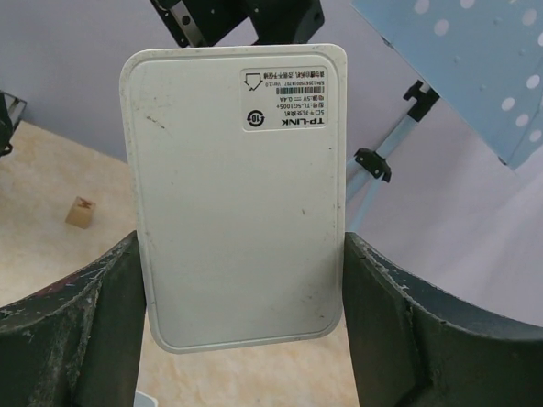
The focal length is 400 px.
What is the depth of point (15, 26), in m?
0.653
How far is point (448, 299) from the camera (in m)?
0.090
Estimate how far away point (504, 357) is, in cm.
5.4
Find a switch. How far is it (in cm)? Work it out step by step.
Location: (238, 196)
Opposite edges: (232, 47), (242, 345)
Span in the image = sqrt((242 - 232)^2 + (345 - 47)^2) = 298 px
True span ≈ 9.7 cm
Distance from the camera = focal length * true span / span in the image = 400 * 9.7 / 298 = 13.0 cm
